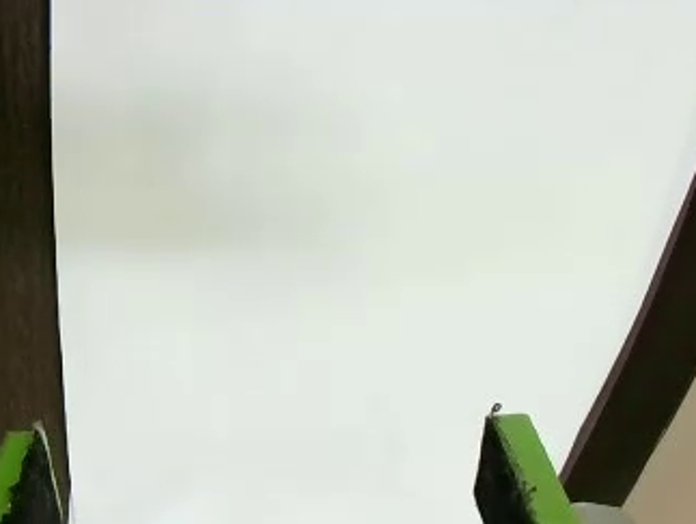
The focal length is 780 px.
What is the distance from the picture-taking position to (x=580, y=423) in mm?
335

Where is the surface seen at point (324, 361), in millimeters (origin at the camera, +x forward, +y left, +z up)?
(243, 7, -31)

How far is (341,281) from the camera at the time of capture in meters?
0.228

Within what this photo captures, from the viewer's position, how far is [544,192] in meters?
0.247

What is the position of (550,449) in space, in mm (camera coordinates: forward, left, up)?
(335, -92, -84)

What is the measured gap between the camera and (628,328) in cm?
31.1

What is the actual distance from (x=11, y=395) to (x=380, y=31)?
0.461ft

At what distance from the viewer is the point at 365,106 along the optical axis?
0.658 feet

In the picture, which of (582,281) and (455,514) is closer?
(582,281)

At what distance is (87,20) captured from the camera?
157 millimetres

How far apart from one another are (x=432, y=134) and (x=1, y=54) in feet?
0.384

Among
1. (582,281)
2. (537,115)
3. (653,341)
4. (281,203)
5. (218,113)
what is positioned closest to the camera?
(218,113)

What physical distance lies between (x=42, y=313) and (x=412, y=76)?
116 mm

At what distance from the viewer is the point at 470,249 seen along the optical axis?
0.805 feet

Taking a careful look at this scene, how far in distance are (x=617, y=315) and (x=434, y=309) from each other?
0.095m

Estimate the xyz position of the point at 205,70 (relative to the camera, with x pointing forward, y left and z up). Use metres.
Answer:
(0.176, 0.033, 0.045)

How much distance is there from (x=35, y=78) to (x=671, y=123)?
210 millimetres

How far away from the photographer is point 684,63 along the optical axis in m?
0.246

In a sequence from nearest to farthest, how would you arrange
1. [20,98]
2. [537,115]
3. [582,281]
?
[20,98], [537,115], [582,281]

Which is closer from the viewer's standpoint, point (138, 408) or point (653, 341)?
point (138, 408)

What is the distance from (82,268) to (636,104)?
0.182 m

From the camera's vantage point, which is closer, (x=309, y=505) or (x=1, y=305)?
(x=1, y=305)

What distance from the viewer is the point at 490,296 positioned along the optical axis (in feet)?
0.858
